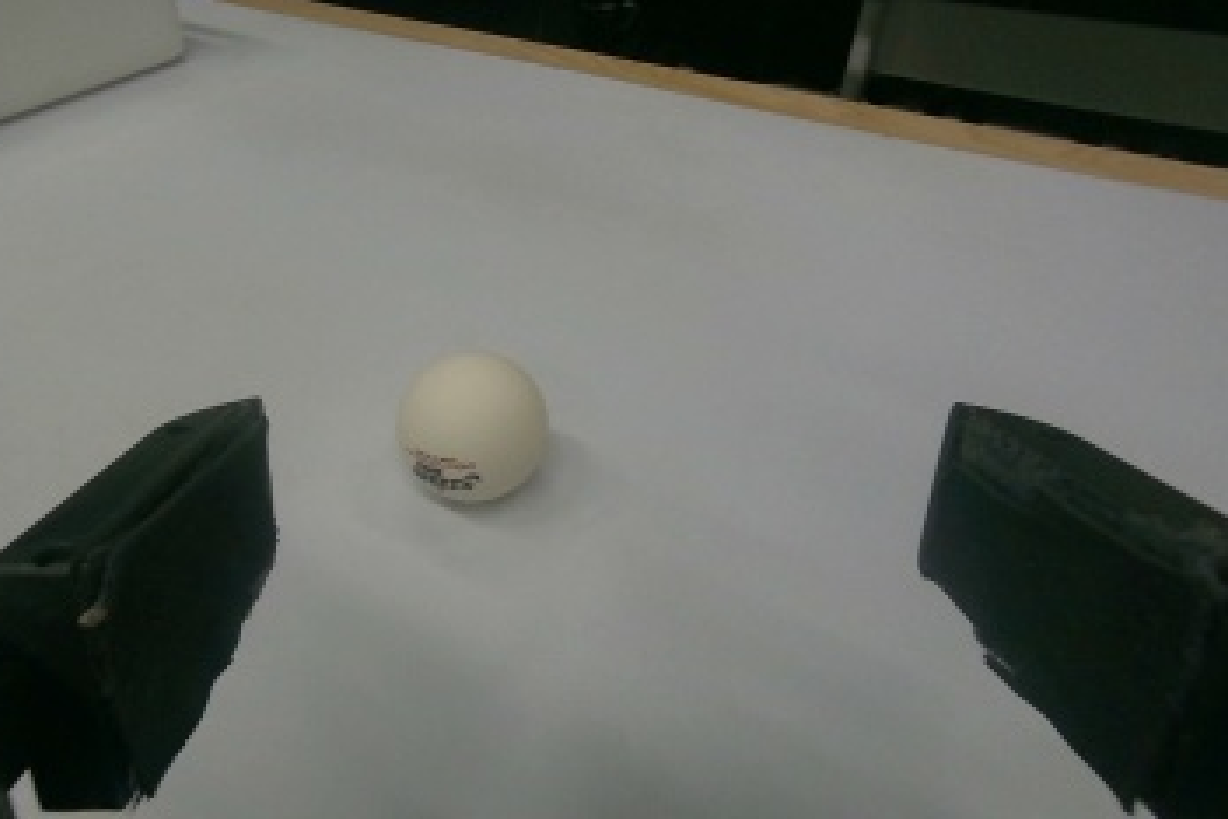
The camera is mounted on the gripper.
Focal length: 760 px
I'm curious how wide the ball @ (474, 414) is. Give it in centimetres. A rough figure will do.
about 4 centimetres

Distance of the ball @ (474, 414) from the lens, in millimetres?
about 189 millimetres

